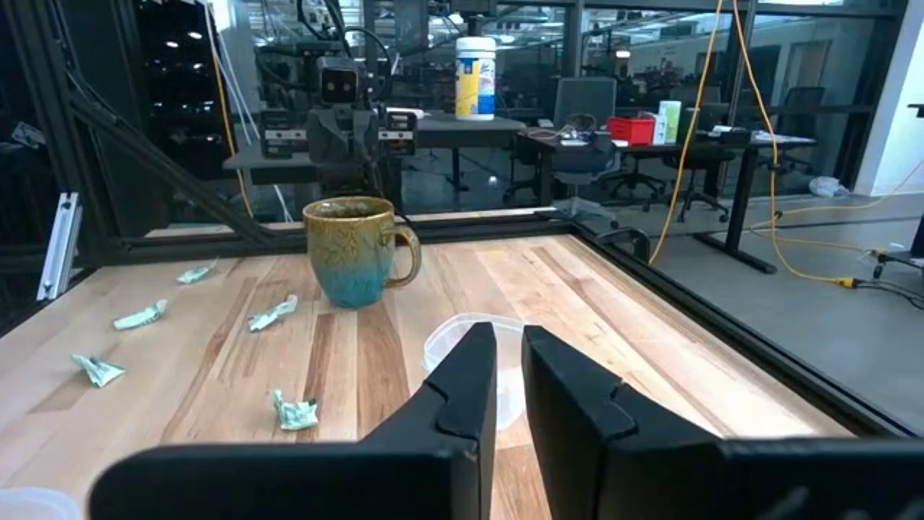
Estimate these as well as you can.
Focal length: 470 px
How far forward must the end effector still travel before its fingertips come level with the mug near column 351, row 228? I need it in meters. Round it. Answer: 0.38
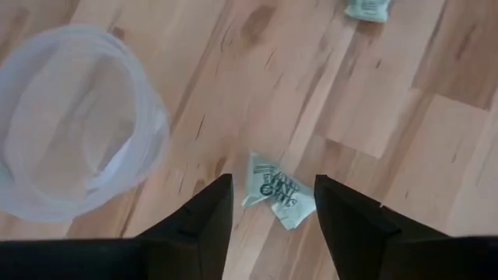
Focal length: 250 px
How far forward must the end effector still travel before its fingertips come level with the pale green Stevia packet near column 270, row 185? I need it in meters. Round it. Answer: 0.04
